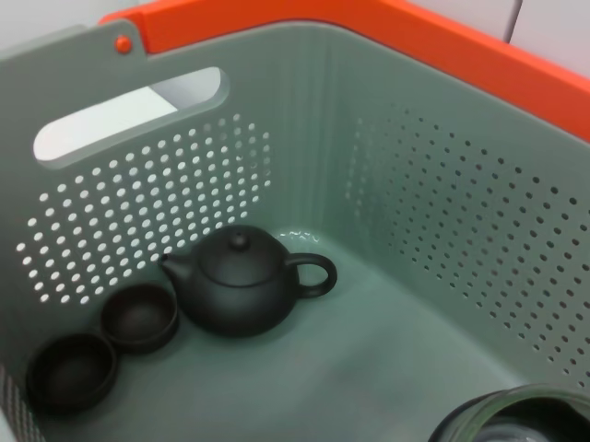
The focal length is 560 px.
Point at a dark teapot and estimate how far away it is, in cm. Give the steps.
Position in the image: (236, 284)
Edge pixels: (181, 308), (301, 253)
Size in pixels = √((301 − 181)² + (308 − 253)²) = 132 px
True size ≈ 8.5 cm
Distance = focal length × true size / size in pixels = 560 × 8.5 / 132 = 36.1 cm
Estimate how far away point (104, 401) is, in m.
0.337
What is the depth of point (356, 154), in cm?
37.1
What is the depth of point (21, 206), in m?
0.287
